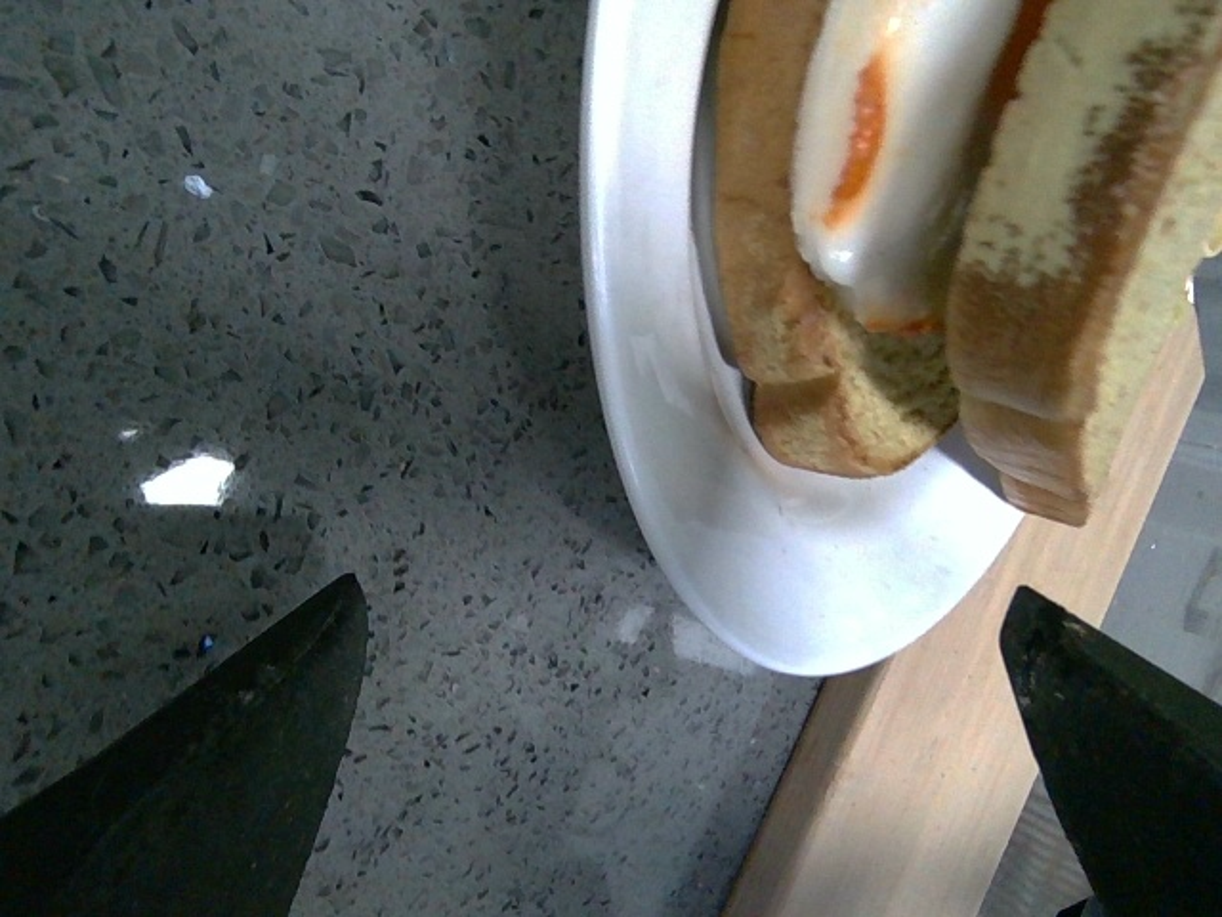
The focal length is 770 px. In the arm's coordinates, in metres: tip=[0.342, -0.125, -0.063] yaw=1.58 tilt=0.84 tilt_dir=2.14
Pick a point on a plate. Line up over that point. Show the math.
Plate: pixel (816, 574)
Going straight down, the gripper lands at: (500, 552)
Error right in the image ≈ 0.060 m
Error up in the image ≈ -0.009 m
Image right, in the arm's axes = (cos(yaw), sin(yaw)) = (cos(1.58), sin(1.58)) = (-0.009, 1.000)
Image up, in the arm's axes = (-sin(yaw), cos(yaw)) = (-1.000, -0.009)
Move = error right × image right + error up × image up = 0.060 × (-0.009, 1.000) + (-0.009) × (-1.000, -0.009) = (0.008, 0.060) m
Goal = tip + move = (0.342, -0.125) + (0.008, 0.060) = (0.350, -0.065) m
Length of the move = √(0.008² + 0.060²) = 0.061 m
Lined up before the move (within 0.02 m)? 0.061 ≥ 0.02, so no
